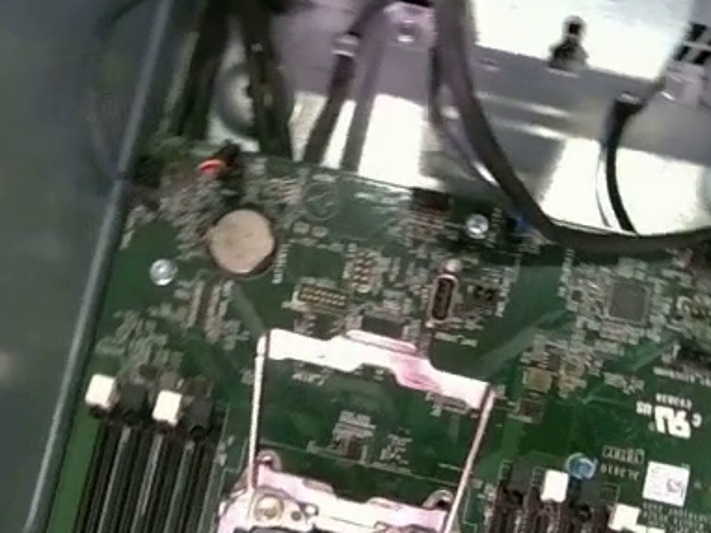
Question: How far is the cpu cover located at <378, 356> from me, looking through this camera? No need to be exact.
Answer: 23 cm, roughly.

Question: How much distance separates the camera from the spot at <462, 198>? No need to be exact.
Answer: That's 24 cm.

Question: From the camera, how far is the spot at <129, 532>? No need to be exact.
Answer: About 22 cm from the camera.

